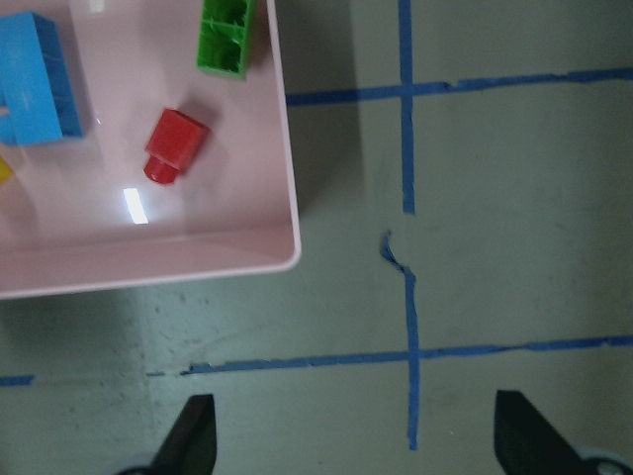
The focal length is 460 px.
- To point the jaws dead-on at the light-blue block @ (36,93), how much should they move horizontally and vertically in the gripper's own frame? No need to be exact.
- The in-plane displacement from the gripper axis to the light-blue block @ (36,93) amounts to 23 centimeters to the left and 15 centimeters up.
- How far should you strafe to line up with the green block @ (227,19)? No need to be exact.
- Roughly 8 centimeters to the left for the green block @ (227,19).
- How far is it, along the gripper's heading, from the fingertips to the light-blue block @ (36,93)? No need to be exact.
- About 20 centimeters, forward only.
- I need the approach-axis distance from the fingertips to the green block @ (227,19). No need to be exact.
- Approx. 20 centimeters.
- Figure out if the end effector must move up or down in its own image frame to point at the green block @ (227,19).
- Up from the camera's view.
